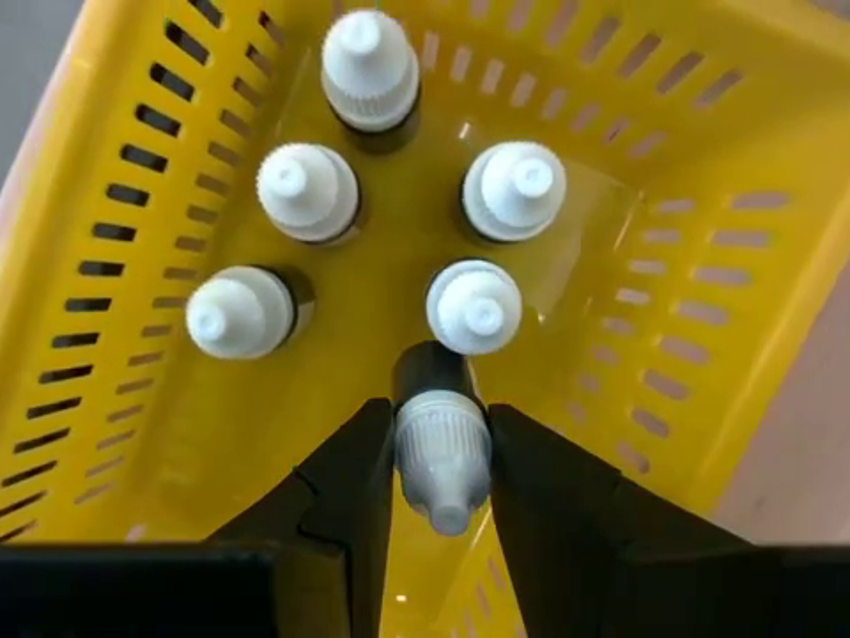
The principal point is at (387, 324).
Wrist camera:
Give me the signed offset of the white-capped dropper bottle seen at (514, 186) from the camera along each of the axes x right, y forward, z up, in cm. Answer: (2.1, 9.6, 2.3)
